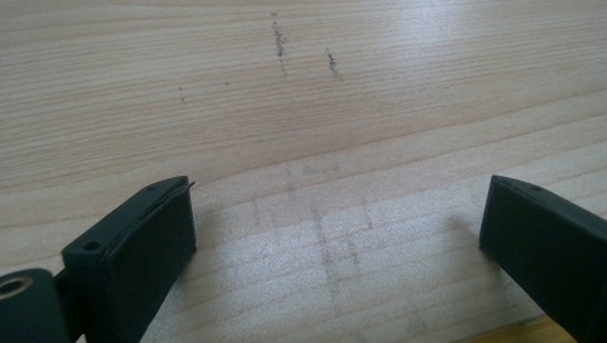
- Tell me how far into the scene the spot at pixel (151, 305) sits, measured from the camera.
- 0.068 meters.
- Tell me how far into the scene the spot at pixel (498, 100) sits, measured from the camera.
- 0.122 meters.
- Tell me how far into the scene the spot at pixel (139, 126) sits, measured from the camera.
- 0.119 meters.
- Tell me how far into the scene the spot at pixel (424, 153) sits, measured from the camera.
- 0.112 meters.
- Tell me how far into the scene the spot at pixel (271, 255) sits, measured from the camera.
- 0.096 meters.
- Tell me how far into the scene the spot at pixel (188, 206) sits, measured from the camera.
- 0.082 meters.
